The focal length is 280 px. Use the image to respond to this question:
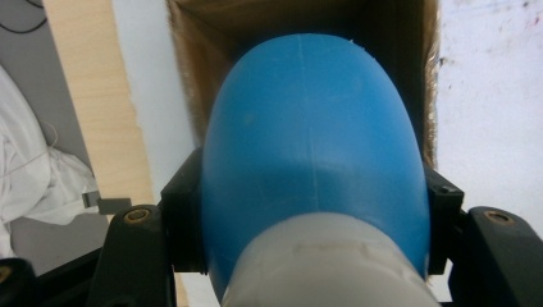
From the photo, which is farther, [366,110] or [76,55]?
[76,55]

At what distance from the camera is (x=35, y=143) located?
98.1cm

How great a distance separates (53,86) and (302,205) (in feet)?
4.00

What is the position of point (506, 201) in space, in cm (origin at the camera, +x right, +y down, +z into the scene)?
(23.2, 4.8, 26.9)

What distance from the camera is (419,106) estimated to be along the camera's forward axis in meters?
0.11

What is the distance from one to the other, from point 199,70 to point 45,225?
1.36m

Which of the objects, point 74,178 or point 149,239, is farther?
point 74,178

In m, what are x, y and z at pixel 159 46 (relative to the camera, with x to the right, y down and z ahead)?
(-0.109, -0.105, 0.272)

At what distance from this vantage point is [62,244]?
3.687ft

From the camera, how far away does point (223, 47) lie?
156 mm

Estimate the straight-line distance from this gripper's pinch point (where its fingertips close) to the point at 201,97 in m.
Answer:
0.05

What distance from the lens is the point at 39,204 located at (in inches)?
41.23

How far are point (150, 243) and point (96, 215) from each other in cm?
122.0

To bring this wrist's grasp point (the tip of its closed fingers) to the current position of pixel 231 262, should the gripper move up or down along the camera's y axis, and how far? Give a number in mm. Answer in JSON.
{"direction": "down", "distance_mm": 21}

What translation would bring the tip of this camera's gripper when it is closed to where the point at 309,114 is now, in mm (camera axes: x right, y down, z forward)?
(-1, -17, -42)

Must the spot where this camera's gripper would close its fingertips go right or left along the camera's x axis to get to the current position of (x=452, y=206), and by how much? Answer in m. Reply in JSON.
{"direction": "right", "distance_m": 0.040}

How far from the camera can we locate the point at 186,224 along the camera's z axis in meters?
0.08

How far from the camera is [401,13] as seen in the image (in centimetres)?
12.2

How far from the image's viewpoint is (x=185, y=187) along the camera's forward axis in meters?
0.08

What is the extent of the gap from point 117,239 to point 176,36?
0.08 m

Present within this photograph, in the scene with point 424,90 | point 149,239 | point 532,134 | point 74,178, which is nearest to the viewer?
point 149,239

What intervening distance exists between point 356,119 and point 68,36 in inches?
13.57

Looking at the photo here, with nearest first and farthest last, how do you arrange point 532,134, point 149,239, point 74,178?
1. point 149,239
2. point 532,134
3. point 74,178

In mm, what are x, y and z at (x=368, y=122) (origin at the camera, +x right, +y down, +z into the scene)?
(25, -8, 72)

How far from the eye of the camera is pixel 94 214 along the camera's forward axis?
1.07 meters

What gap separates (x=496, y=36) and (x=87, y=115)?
41.4 centimetres

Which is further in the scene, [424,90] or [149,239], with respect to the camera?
[424,90]
